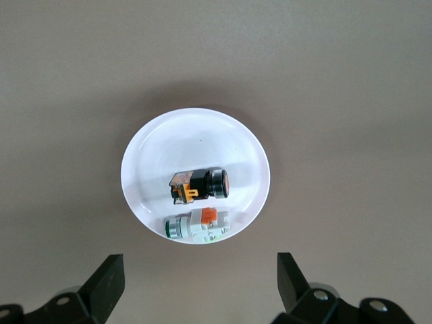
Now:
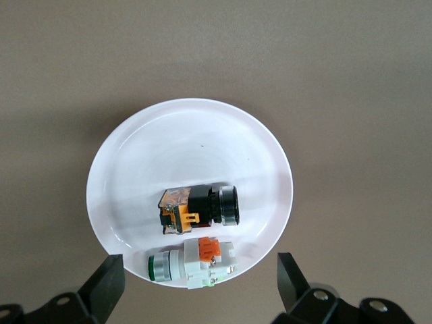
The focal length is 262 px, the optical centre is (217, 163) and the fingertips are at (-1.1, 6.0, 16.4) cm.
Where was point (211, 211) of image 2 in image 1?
[206, 188]
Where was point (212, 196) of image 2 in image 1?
[207, 177]
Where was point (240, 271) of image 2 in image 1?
[233, 232]
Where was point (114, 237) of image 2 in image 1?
[141, 207]
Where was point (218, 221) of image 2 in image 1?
[212, 195]
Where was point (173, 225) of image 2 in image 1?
[180, 198]
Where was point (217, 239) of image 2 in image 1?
[216, 209]
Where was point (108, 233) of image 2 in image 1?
[137, 204]
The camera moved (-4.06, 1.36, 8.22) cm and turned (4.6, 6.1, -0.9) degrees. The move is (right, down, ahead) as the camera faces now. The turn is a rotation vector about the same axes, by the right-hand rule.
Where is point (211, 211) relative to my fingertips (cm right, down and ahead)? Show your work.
Same point in image 1: (206, 188)
Lens distortion: small
Corrected for the turn = (206, 188) rotated by (-4.6, -6.1, 0.9) degrees = (177, 209)
Disparity in x = 177 - 211 = -34 px
Pixels from centre = 177 - 217 = -40 px
Depth = (focal length * move right - pixels from centre * move ahead) / disparity = (262 * (-4.06) - (-40) * 8.22) / (-34) = (-1063.72 - (-328.8)) / (-34) = -734.92 / (-34) = 21.6 cm
Right of the camera = (x - centre x) * depth / focal length = (211 - 217) * 21.6 / 262 = -0.5 cm
Down from the camera = (y - centre y) * depth / focal length = (211 - 163) * 21.6 / 262 = 4.0 cm
Offset = (right, down, depth) - fingertips = (-0.5, 4.0, 21.6) - (-1.1, 6.0, 16.4) = (0.6, -2.0, 5.2) cm
Is that point where the fingertips would close? no
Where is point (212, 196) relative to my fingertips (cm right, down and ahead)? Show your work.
Same point in image 1: (207, 177)
Lens distortion: small
Corrected for the turn = (207, 177) rotated by (-4.6, -6.1, 0.9) degrees = (178, 198)
Disparity in x = 178 - 212 = -34 px
Pixels from centre = 178 - 217 = -39 px
Depth = (focal length * move right - pixels from centre * move ahead) / disparity = (262 * (-4.06) - (-39) * 8.22) / (-34) = (-1063.72 - (-320.58)) / (-34) = -743.14 / (-34) = 21.9 cm
Right of the camera = (x - centre x) * depth / focal length = (212 - 217) * 21.9 / 262 = -0.4 cm
Down from the camera = (y - centre y) * depth / focal length = (196 - 163) * 21.9 / 262 = 2.8 cm
Offset = (right, down, depth) - fingertips = (-0.4, 2.8, 21.9) - (-1.1, 6.0, 16.4) = (0.7, -3.2, 5.5) cm
Is that point where the fingertips would close? no
